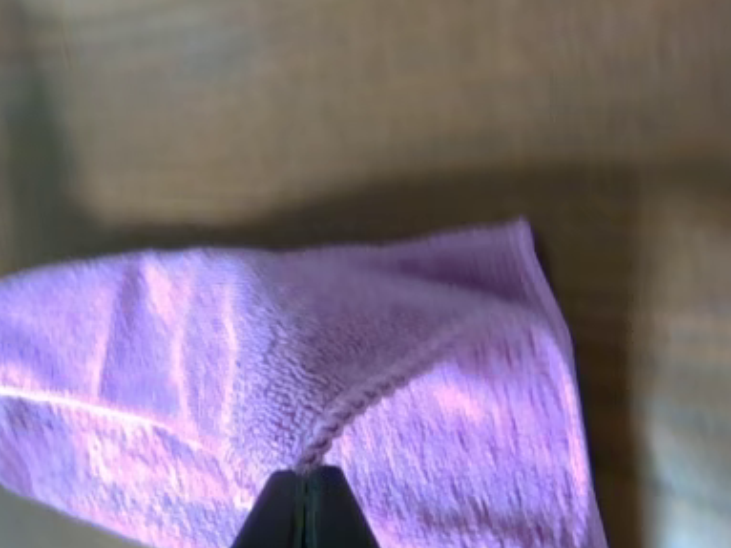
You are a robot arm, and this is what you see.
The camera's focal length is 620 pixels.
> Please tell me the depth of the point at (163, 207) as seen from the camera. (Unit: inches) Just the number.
10.0
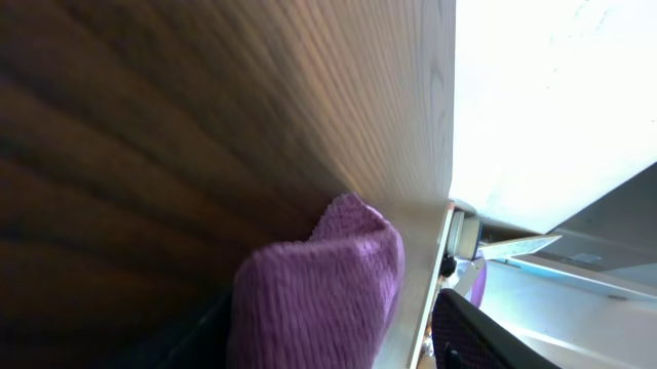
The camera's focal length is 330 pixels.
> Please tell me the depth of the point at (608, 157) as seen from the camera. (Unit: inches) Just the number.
25.4
